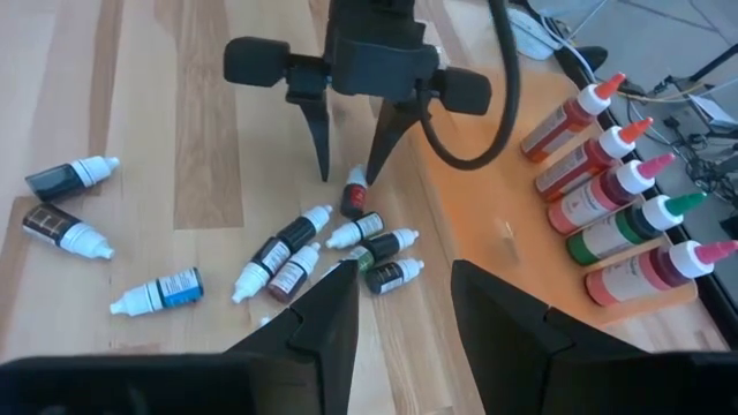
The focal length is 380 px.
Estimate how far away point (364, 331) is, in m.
0.27
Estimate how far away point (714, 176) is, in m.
2.41
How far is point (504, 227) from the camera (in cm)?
36.7
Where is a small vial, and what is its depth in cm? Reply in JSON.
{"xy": [52, 225], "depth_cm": 21.2}
